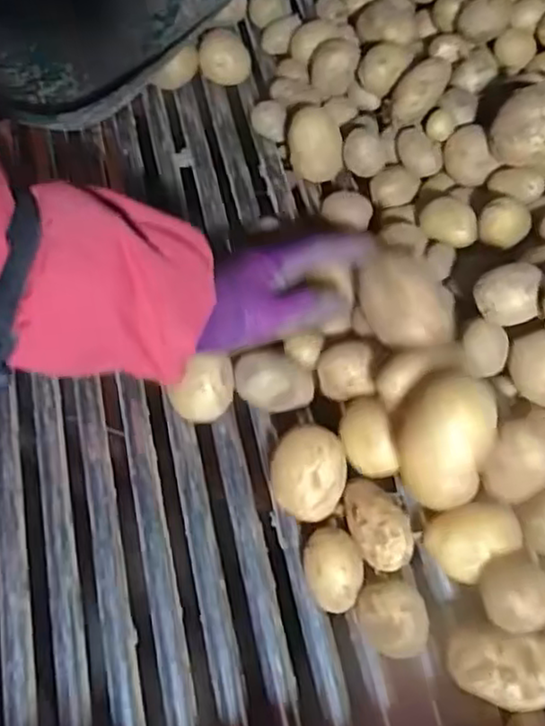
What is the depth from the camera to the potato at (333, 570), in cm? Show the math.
Edges: (332, 526), (332, 615)
True size across the line of sight ~ 5.7 cm
Size in the image = 615 - 526 = 89 px
Focal length ~ 680 px
Depth = focal length * true size / size in the image = 680 * 5.7 / 89 = 43.6 cm
